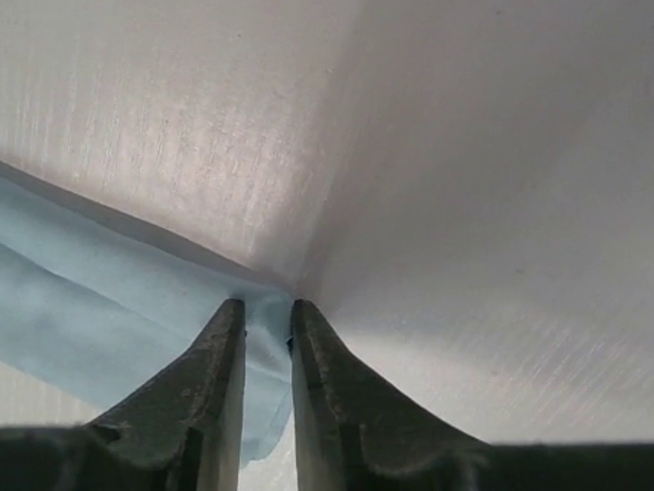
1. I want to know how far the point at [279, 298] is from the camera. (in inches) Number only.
5.8
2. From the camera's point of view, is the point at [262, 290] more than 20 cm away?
No.
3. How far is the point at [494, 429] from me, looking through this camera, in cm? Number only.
15.4
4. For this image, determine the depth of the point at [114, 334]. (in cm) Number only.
16.6
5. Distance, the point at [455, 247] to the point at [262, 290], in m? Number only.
0.046
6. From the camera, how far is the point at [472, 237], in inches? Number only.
5.2
